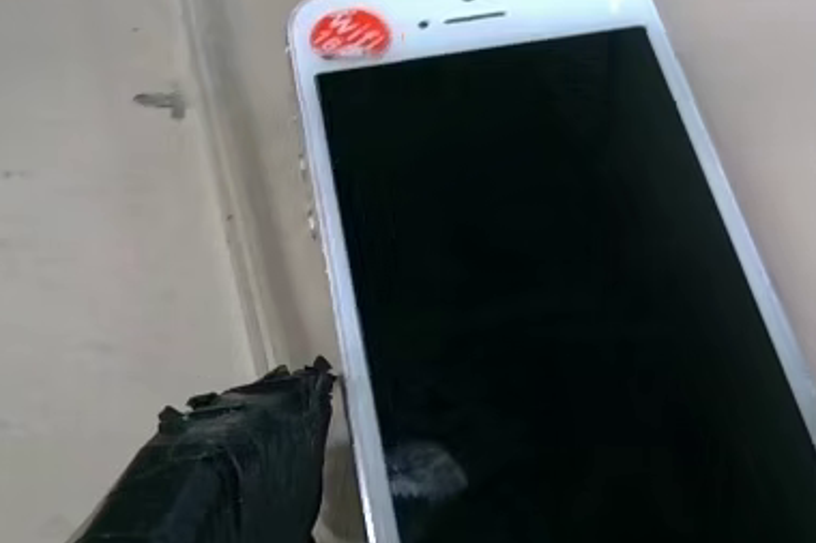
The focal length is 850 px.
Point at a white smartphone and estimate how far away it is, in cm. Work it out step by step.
Pixel: (585, 374)
Endpoints: (354, 441), (802, 358)
Size in the image = √((802 - 354)² + (441 - 358)²) = 456 px
Actual size ≈ 5.7 cm
Depth = focal length × actual size / size in the image = 850 × 5.7 / 456 = 10.6 cm
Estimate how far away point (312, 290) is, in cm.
12.1
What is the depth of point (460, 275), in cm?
11.2
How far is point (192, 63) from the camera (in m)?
0.136
